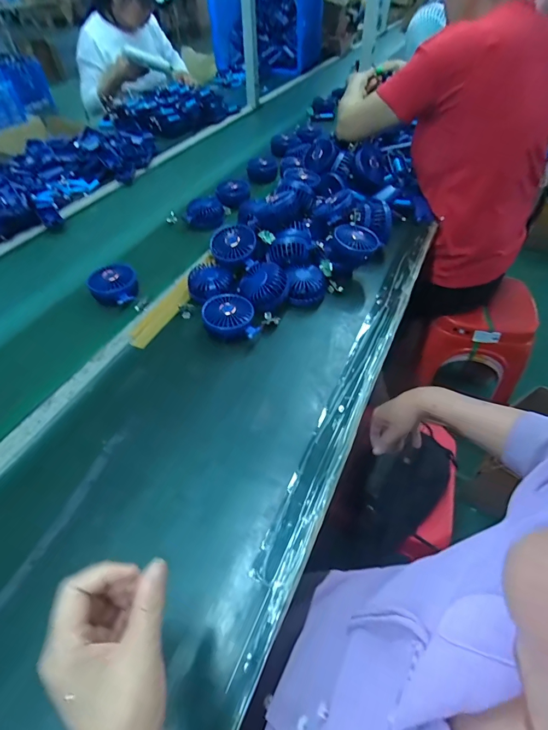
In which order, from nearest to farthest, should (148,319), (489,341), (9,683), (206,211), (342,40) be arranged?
(9,683)
(148,319)
(206,211)
(489,341)
(342,40)

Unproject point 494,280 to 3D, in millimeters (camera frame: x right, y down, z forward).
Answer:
(591, -227, 1026)

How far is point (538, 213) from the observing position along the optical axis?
6.043 ft

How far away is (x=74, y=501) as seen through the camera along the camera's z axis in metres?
0.48

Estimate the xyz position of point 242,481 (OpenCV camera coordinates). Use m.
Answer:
(-0.041, 0.153, 0.503)

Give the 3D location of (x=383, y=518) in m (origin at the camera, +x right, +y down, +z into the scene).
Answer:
(0.196, 0.274, 0.681)

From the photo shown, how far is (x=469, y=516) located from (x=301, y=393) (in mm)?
873

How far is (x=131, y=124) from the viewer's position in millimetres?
1196

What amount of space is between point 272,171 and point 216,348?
0.60 metres

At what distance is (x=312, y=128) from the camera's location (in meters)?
1.12

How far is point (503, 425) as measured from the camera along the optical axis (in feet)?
1.59

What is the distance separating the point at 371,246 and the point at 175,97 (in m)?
0.99

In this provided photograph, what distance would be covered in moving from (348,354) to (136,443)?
1.177 feet

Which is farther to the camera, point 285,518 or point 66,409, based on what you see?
point 66,409

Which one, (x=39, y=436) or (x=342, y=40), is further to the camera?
(x=342, y=40)

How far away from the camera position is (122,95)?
1365 mm

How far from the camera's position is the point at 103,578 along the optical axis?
0.883 ft

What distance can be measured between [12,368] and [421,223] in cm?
89.3

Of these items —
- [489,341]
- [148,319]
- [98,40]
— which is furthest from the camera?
[98,40]

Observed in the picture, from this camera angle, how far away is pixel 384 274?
0.77 metres

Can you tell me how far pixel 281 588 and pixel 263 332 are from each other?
0.39 meters

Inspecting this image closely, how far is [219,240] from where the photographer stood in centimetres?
69.7

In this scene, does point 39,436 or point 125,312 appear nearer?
point 39,436
